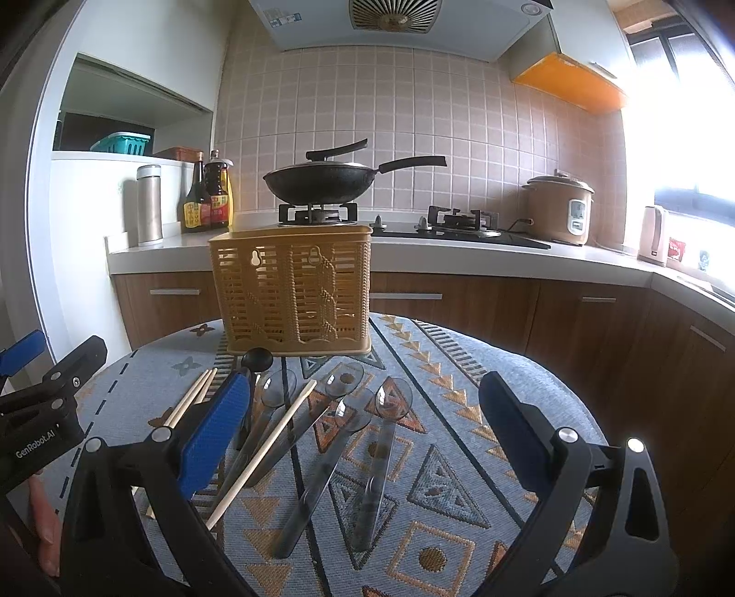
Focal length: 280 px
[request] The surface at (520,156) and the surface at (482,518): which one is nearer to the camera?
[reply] The surface at (482,518)
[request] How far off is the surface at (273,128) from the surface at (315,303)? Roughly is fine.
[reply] 93 cm
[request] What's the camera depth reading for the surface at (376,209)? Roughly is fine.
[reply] 101 cm
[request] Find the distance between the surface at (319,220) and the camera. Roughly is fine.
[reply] 71 cm
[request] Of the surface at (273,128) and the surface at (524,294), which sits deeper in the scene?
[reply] The surface at (273,128)
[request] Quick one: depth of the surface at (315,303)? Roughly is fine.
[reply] 31 cm
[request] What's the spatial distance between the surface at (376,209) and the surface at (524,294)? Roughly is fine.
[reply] 66 cm
